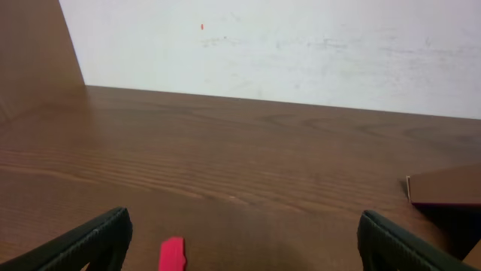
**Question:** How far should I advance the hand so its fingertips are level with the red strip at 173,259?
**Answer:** 3.8 in

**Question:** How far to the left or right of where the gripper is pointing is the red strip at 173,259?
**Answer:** 2.8 in left

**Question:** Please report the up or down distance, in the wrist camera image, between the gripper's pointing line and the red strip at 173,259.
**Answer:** 5.9 in down

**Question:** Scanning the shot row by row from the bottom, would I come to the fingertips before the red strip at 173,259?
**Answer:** no

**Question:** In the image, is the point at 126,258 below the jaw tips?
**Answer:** yes

